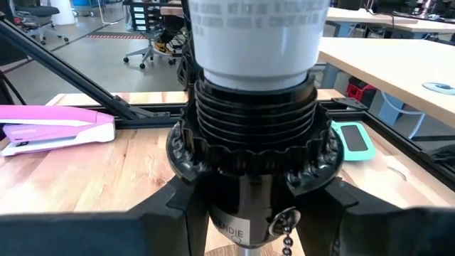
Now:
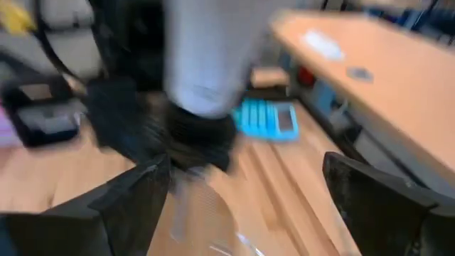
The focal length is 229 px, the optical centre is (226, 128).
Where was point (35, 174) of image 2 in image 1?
[59, 186]
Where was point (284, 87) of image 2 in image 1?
[345, 105]
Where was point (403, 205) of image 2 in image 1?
on the gripper
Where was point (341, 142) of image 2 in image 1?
[441, 168]
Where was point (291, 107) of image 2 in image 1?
[359, 125]
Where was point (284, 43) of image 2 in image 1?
[337, 62]
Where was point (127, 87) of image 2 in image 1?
moved
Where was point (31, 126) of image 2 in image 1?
moved
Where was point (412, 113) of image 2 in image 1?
out of view
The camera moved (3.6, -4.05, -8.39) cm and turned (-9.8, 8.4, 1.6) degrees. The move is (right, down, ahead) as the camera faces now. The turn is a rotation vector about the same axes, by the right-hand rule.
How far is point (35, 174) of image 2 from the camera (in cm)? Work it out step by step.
Same point in image 1: (59, 186)
Lens distortion: small
Corrected for the turn = (59, 186) rotated by (9.8, -8.4, -1.6) degrees = (9, 156)
Shift in x = 9 − 35 = -26 px
Pixels from centre = 9 − 226 = -217 px
Depth = (focal length × move right − pixels from centre × move ahead) ÷ shift = (229 × 3.6 − (-217) × (-8.39)) ÷ (-26) = (824.4 − 1820.63) ÷ (-26) = -996.23 ÷ (-26) = 38.3 cm
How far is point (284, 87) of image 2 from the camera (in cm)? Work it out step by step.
Same point in image 1: (345, 105)
Lens distortion: small
Corrected for the turn = (345, 105) rotated by (9.8, -8.4, -1.6) degrees = (307, 64)
Shift in x = 307 − 284 = 23 px
Pixels from centre = 307 − 226 = 81 px
Depth = (focal length × move right − pixels from centre × move ahead) ÷ shift = (229 × 3.6 − 81 × (-8.39)) ÷ 23 = (824.4 − (-679.59)) ÷ 23 = 1503.99 ÷ 23 = 65.4 cm
